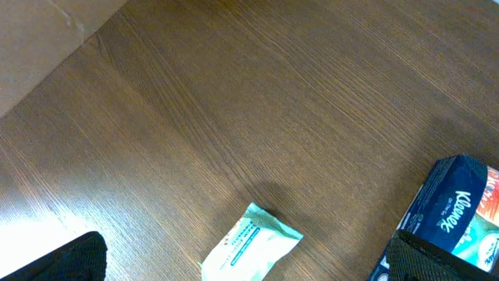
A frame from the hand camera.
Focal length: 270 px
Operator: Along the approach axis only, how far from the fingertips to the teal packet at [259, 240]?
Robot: The teal packet at [259, 240]: 14.6 centimeters.
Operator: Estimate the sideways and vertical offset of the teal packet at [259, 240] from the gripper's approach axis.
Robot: The alignment correction needed for the teal packet at [259, 240] in the gripper frame is 0.3 centimeters right and 14.1 centimeters down.
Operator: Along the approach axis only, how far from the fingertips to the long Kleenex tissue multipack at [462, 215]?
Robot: The long Kleenex tissue multipack at [462, 215]: 13.4 centimeters.
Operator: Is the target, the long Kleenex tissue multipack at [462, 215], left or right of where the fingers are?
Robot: Right, that's it.
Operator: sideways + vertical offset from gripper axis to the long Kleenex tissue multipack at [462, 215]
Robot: Move the gripper 19.9 centimeters right and 9.7 centimeters down.
